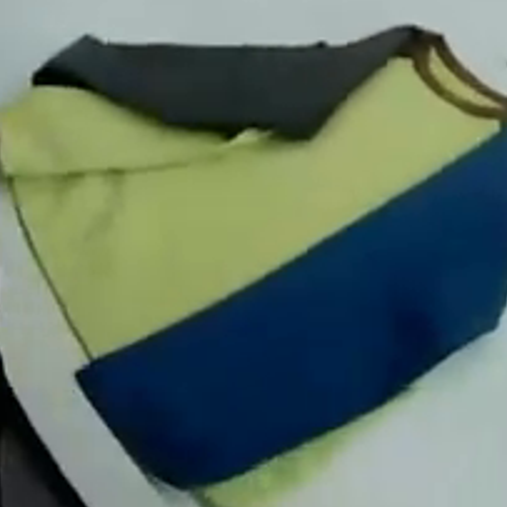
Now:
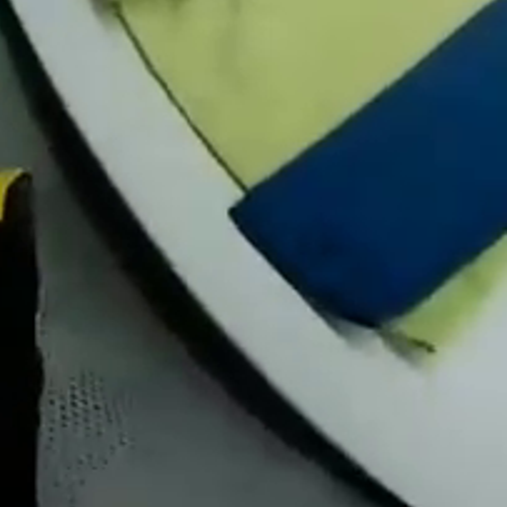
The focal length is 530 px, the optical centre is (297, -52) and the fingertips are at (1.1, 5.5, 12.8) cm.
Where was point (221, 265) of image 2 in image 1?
[61, 414]
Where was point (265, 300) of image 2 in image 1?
[97, 450]
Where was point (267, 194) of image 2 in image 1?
[112, 366]
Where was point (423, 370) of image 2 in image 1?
out of view
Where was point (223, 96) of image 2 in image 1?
[89, 276]
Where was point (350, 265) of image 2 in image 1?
[181, 436]
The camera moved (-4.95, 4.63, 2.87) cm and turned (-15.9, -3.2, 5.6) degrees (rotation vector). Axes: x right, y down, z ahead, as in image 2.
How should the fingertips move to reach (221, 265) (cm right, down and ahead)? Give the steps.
In image 1: (61, 414)
Lens distortion: too large to triangulate
Depth ~ 19.0 cm
Right of the camera ~ -3.2 cm
Down from the camera ~ 13.2 cm
Offset = (right, down, depth) - fingertips = (-3.2, 13.2, 19.0) - (1.1, 5.5, 12.8) = (-4.3, 7.7, 6.2) cm
Between the fingers? no
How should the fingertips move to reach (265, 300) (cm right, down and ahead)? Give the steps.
In image 1: (97, 450)
Lens distortion: too large to triangulate
Depth ~ 18.1 cm
Right of the camera ~ -1.3 cm
Down from the camera ~ 14.4 cm
Offset = (right, down, depth) - fingertips = (-1.3, 14.4, 18.1) - (1.1, 5.5, 12.8) = (-2.4, 8.9, 5.3) cm
Between the fingers? no
